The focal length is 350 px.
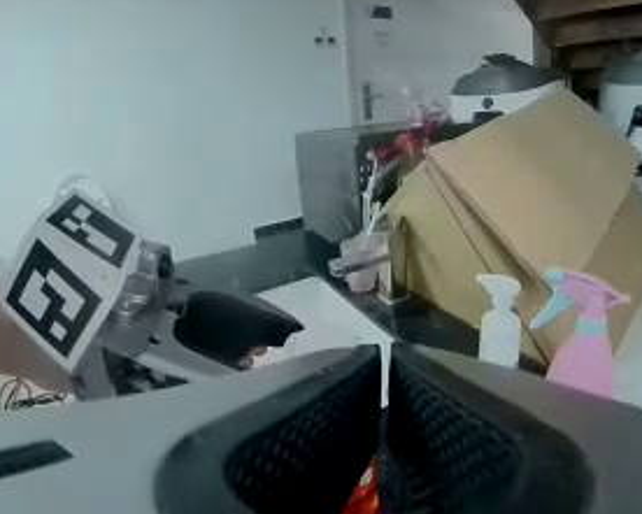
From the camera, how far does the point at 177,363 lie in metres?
0.210

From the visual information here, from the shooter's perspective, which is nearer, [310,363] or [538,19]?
[310,363]

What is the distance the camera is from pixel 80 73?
1.913 metres

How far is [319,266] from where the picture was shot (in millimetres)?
914

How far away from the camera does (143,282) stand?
0.772 feet

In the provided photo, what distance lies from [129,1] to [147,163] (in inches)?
43.57

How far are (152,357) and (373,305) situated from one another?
0.544 m

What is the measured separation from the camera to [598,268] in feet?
1.506

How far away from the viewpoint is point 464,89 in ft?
4.587

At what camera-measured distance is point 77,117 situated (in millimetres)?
2005

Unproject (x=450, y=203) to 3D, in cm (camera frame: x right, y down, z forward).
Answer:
(18.8, -7.4, 48.6)

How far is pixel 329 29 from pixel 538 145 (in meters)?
2.532

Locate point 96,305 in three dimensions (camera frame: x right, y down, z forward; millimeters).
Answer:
(-123, 31, 188)

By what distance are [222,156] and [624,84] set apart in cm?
243.3

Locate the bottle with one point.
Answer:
(361, 496)

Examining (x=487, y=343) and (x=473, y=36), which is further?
(x=473, y=36)

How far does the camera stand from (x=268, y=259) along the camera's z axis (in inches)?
38.86

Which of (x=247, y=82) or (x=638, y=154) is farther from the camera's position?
(x=247, y=82)
